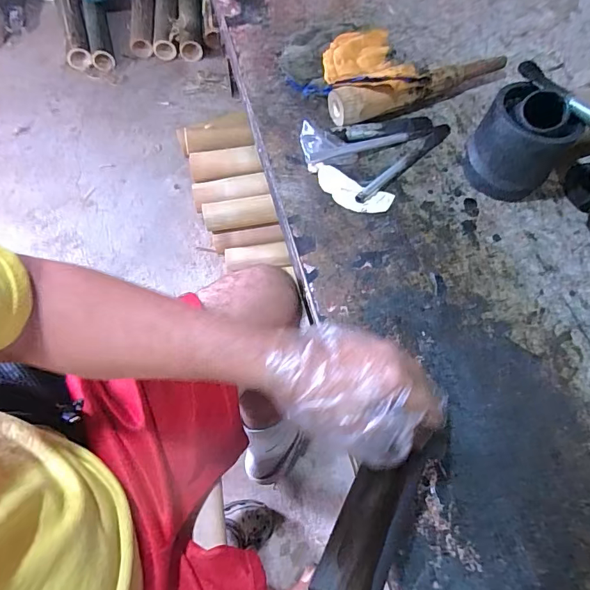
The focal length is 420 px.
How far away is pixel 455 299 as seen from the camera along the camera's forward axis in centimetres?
49.1

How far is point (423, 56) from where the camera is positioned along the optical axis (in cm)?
66.9

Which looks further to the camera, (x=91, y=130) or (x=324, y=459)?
(x=91, y=130)

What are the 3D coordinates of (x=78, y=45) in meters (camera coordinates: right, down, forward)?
(-0.702, -0.809, 1.367)

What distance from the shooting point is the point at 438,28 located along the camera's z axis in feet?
2.278

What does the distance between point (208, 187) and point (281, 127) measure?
0.513 m

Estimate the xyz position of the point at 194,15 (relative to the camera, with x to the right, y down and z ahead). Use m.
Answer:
(-0.338, -0.944, 1.423)

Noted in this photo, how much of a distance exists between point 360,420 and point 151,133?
1.238 meters

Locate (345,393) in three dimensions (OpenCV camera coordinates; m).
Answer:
(0.039, 0.076, 0.324)

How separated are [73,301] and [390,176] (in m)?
0.407

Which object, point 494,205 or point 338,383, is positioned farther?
point 494,205

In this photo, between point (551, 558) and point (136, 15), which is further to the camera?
point (136, 15)

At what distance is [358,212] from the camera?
53.9 cm

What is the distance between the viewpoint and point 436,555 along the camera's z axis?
0.383 m

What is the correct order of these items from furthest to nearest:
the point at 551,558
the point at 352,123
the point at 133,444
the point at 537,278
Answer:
the point at 352,123 > the point at 537,278 > the point at 133,444 > the point at 551,558

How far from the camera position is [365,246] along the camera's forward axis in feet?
1.694

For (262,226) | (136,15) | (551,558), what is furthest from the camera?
(136,15)

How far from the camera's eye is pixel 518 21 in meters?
0.700

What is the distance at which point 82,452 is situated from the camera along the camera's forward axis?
0.395 meters

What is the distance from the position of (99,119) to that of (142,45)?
0.997 feet

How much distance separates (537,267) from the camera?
20.13 inches

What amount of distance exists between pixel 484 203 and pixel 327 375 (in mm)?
358

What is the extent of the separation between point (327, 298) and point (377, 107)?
0.939 ft
